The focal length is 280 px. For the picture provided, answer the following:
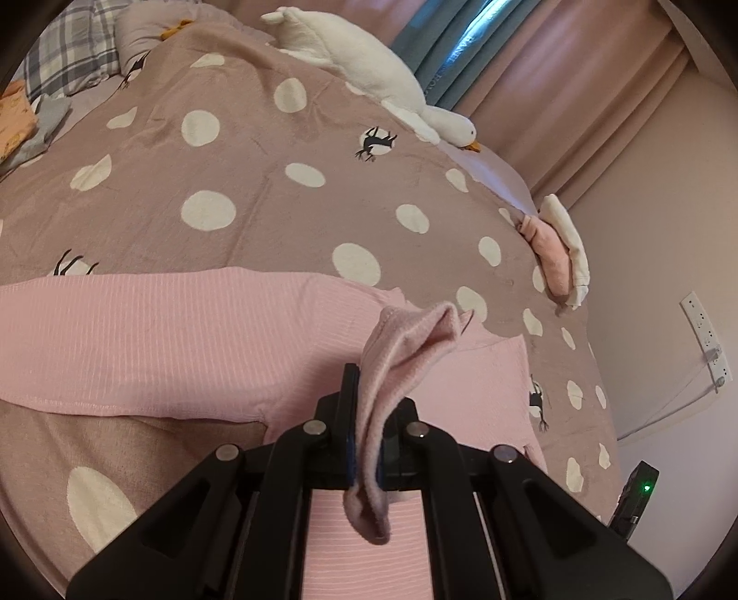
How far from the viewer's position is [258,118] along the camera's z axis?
1.258 ft

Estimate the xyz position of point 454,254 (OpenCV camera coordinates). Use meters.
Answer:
(0.152, -0.087, 0.494)

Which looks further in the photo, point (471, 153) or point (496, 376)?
point (471, 153)

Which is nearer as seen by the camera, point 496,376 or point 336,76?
point 496,376

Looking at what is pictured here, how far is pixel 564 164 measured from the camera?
114.4 centimetres

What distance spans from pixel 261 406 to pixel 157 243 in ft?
0.626

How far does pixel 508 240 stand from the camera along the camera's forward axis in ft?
1.976

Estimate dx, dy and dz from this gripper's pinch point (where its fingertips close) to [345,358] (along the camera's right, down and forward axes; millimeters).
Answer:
(-23, 17, 126)

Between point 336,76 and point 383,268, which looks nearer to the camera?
point 383,268

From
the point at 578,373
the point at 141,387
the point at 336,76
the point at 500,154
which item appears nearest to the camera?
the point at 141,387

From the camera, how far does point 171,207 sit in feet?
0.818

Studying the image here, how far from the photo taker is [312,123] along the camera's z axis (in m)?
0.440

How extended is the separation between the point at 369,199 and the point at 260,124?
9.29 inches

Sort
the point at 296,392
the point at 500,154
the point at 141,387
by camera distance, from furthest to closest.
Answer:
the point at 500,154, the point at 296,392, the point at 141,387

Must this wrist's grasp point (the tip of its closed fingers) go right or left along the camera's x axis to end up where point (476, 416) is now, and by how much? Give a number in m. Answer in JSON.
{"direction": "right", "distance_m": 0.121}

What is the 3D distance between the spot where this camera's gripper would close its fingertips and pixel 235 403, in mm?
121

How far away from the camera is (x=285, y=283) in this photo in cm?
27.2

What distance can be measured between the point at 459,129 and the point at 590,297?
1010 mm

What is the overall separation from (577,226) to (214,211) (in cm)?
173.0

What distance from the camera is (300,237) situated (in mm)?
327

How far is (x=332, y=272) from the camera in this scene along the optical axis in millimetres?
321

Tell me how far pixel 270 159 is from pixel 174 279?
0.873 ft

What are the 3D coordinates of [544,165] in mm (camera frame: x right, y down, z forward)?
(912, -715, 1156)

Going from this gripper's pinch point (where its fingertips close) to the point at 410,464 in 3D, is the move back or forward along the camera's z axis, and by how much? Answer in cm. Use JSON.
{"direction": "back", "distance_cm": 6.2}

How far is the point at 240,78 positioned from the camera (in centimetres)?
34.2

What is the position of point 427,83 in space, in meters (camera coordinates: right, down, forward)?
(0.252, -0.956, 0.951)

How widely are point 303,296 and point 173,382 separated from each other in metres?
0.148
